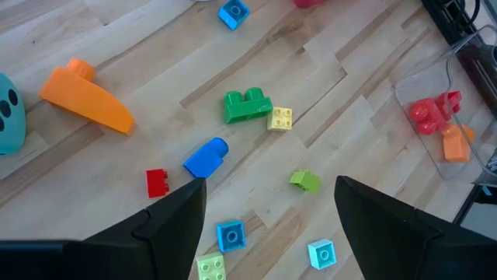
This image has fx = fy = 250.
To tow the green brick located at (x=304, y=179) farther from the teal die located at (x=12, y=113), which way should the robot drag it, right or left?
A: left
B: right
B
Suppose a robot labels objects in order along a horizontal pass, and the teal die located at (x=12, y=113) gets a later label than the blue brick located at (x=231, y=241). Did it start at the left or right?
A: right
B: left
A
Moving your eyes downward from the top of the picture, which do you hit first: the blue brick located at (x=231, y=241) or the teal die located at (x=12, y=113)?
A: the teal die
B: the blue brick
A
